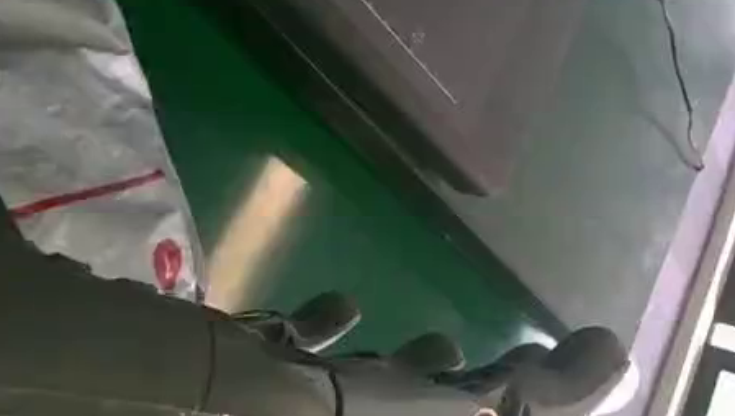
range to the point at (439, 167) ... 31cm.
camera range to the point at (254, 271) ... 33cm.
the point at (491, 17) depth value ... 29cm.
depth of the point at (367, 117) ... 30cm.
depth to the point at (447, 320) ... 44cm.
